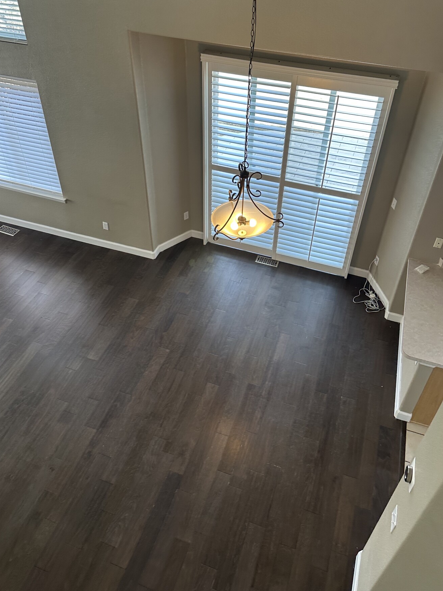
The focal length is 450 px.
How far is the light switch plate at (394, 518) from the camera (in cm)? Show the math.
Edges: (394, 507), (392, 531)
True size ~ 14.9 cm
Size in pixels = sqrt((394 - 392)**2 + (531 - 507)**2) = 24 px
Distance from the camera = focal length * true size / size in pixels = 450 * 14.9 / 24 = 279.4 cm
